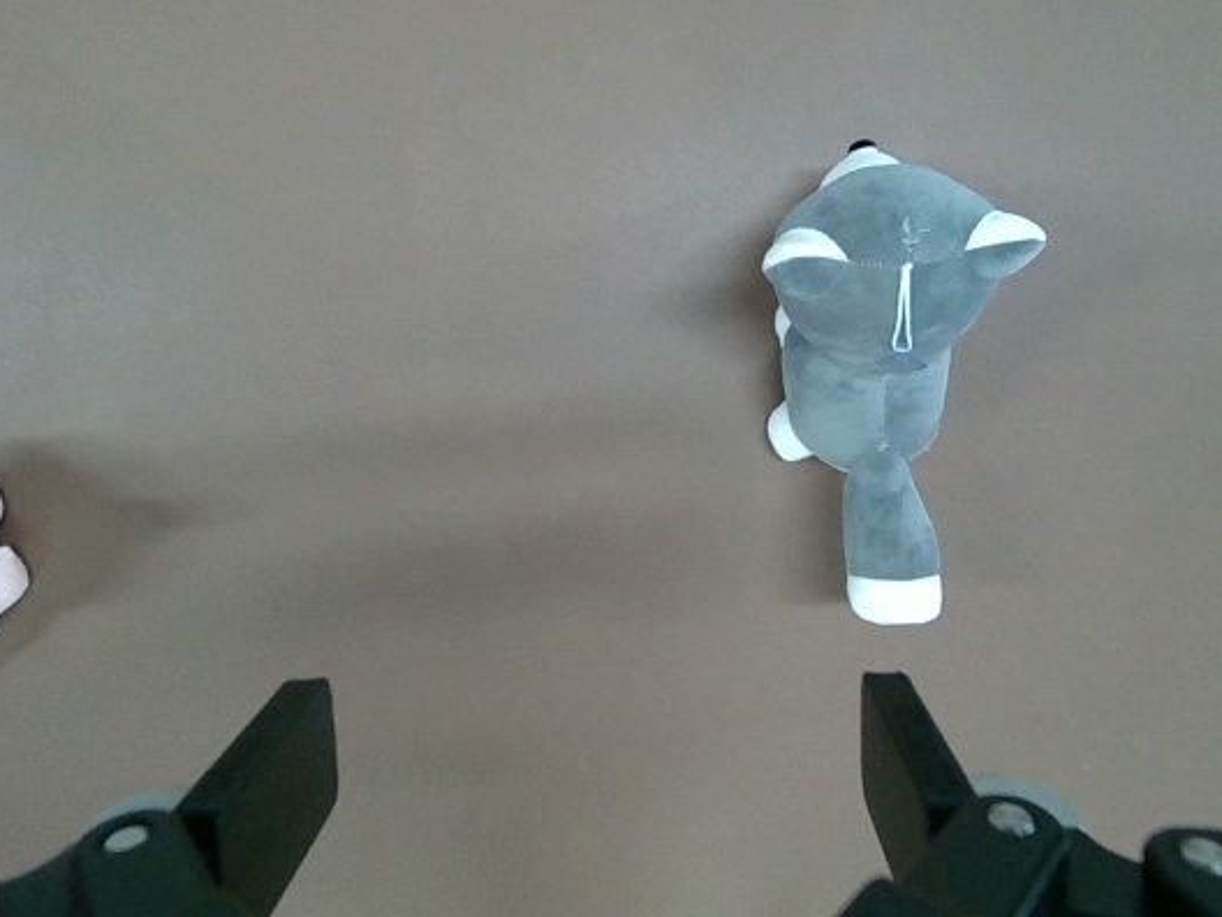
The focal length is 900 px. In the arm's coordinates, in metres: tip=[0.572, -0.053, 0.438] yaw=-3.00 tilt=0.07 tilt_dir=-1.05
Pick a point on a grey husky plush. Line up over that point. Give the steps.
Grey husky plush: pixel (885, 373)
Where the gripper would land: (653, 417)
Error right in the picture ≈ 0.130 m
Error up in the picture ≈ 0.035 m
Picture right, in the arm's axes = (cos(yaw), sin(yaw)) = (cos(-3.00), sin(-3.00)) = (-0.990, -0.141)
Picture up, in the arm's axes = (-sin(yaw), cos(yaw)) = (0.141, -0.990)
Move = error right × picture right + error up × picture up = 0.130 × (-0.990, -0.141) + 0.035 × (0.141, -0.990) = (-0.124, -0.053) m
Target = tip + move = (0.572, -0.053) + (-0.124, -0.053) = (0.448, -0.106) m
Length of the move = √((-0.124)² + (-0.053)²) = 0.135 m
Lined up to begin with (within 0.02 m)? 0.135 ≥ 0.02, so no
